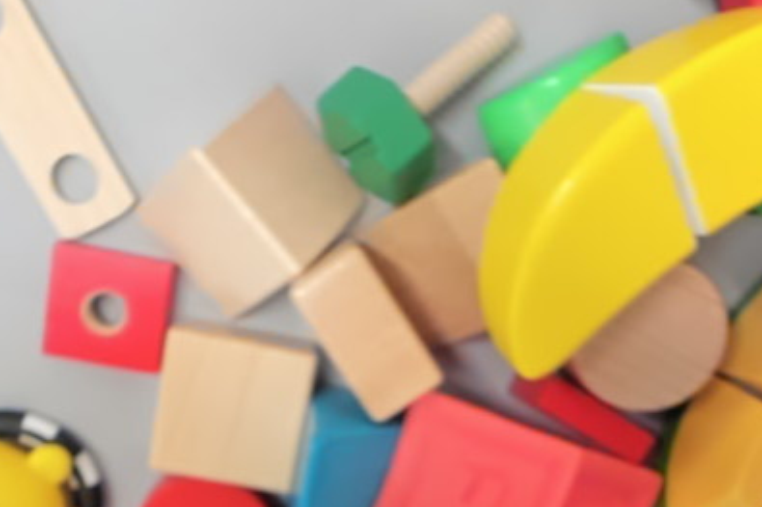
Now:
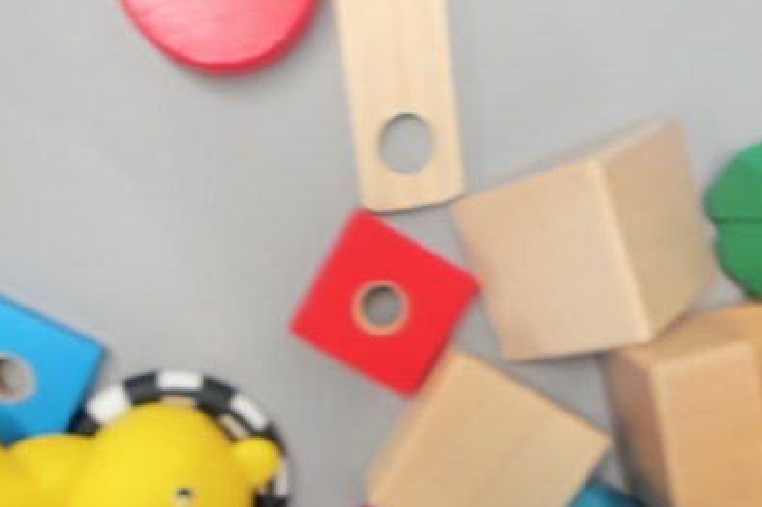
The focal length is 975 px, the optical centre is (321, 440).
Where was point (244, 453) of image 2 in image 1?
[35, 460]
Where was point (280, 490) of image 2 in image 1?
[90, 480]
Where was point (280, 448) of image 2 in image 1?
[74, 446]
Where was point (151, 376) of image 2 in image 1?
out of view
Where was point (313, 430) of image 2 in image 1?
[101, 424]
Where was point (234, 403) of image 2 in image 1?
[25, 424]
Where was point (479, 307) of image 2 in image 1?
[189, 284]
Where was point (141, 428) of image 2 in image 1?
out of view
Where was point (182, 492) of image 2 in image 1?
out of view
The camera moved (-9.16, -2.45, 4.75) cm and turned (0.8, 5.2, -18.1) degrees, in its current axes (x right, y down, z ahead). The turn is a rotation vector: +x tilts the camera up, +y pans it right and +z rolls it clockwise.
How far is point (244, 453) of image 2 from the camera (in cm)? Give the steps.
Same point in image 1: (35, 460)
Lens distortion: small
With the camera's turn undone = (35, 460) rotated by (-0.8, -5.2, 18.1) degrees = (-56, 367)
Parallax in x = -56 - 244 = -300 px
Pixels from centre = -56 - 321 = -377 px
Depth = (focal length · move right - pixels from centre · move ahead) / parallax = (975 · (-9.16) - (-377) · 4.75) / (-300) = (-8931 - (-1790.75)) / (-300) = -7140.25 / (-300) = 23.8 cm
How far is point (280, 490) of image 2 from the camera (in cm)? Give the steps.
Same point in image 1: (90, 480)
Lens distortion: small
With the camera's turn undone = (90, 480) rotated by (-0.8, -5.2, 18.1) degrees = (-8, 405)
Parallax in x = -8 - 280 = -288 px
Pixels from centre = -8 - 321 = -329 px
Depth = (focal length · move right - pixels from centre · move ahead) / parallax = (975 · (-9.16) - (-329) · 4.75) / (-288) = (-8931 - (-1562.75)) / (-288) = -7368.25 / (-288) = 25.6 cm
